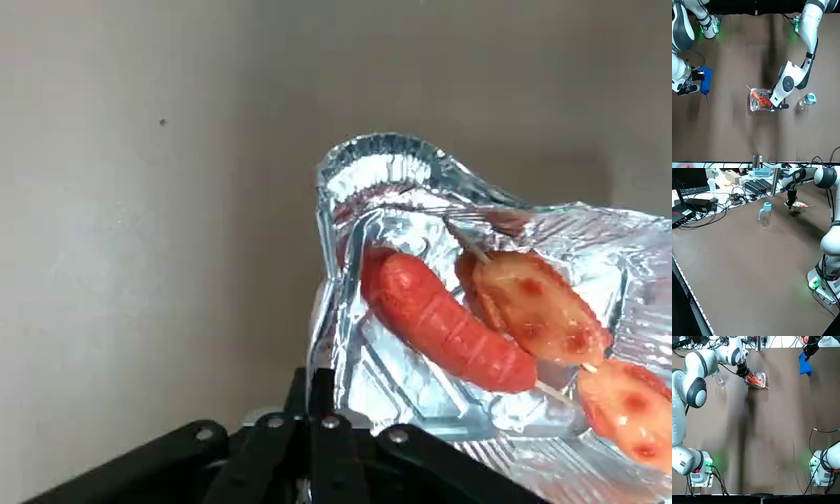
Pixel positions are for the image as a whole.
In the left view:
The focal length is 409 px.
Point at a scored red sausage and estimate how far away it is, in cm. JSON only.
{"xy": [452, 332], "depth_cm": 18.4}
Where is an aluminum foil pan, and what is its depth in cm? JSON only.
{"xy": [387, 167], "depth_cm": 15.9}
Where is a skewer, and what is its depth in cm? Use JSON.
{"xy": [554, 395], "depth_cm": 21.8}
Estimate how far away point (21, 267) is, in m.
0.214
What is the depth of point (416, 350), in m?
0.189
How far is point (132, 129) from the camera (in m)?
0.202
